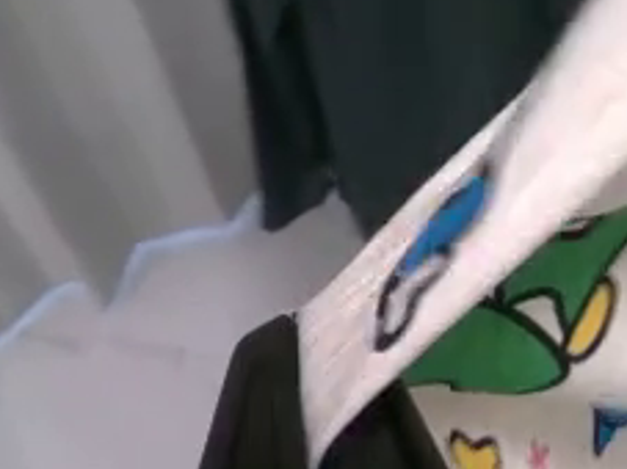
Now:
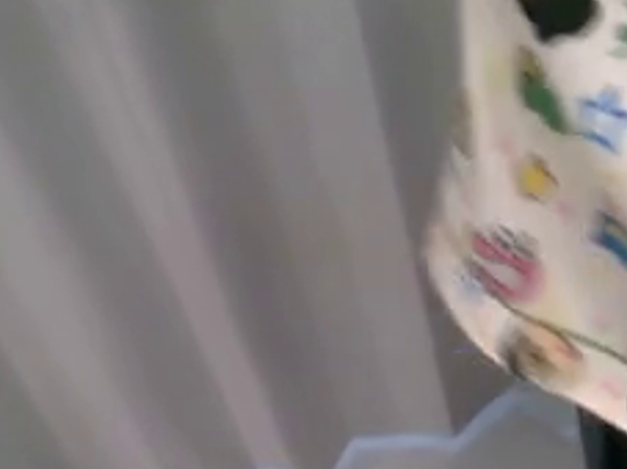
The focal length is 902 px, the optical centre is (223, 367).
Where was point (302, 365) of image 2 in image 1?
[74, 171]
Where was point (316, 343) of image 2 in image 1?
[83, 148]
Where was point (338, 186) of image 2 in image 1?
out of view
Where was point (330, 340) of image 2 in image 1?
[96, 144]
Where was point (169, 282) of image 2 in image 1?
out of view
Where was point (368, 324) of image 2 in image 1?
[128, 122]
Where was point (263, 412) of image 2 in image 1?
[45, 221]
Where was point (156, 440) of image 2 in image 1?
out of view
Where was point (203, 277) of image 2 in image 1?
out of view
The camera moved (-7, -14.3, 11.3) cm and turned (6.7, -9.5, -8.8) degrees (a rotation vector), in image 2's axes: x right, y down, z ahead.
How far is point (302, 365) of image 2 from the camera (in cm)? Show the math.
Same point in image 1: (74, 171)
Lens distortion: small
With the camera's turn undone = (74, 171) rotated by (-6.7, 9.5, 8.8) degrees = (249, 272)
Shift in y = 272 - 365 = -93 px
Pixels from centre = 272 - 367 = -95 px
Depth = (focal length * move down - pixels from centre * move ahead) / shift = (902 * (-14.3) - (-95) * 11.3) / (-93) = (-12898.6 - (-1073.5)) / (-93) = -11825.1 / (-93) = 127.2 cm
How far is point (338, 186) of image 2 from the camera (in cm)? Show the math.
Same point in image 1: out of view, so can't triangulate
Estimated depth ≈ 107.7 cm
